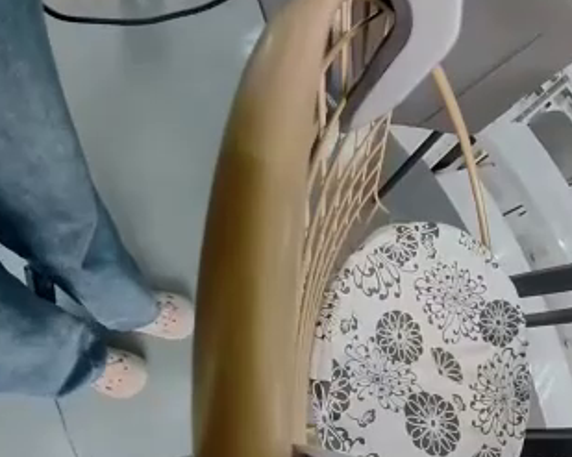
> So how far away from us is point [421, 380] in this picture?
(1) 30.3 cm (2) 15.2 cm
(1) 30.3 cm
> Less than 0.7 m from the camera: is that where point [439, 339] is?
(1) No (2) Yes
(2) Yes
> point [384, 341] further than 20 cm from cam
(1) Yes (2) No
(1) Yes
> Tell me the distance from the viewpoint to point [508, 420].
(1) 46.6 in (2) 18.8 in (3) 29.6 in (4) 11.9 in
(4) 11.9 in
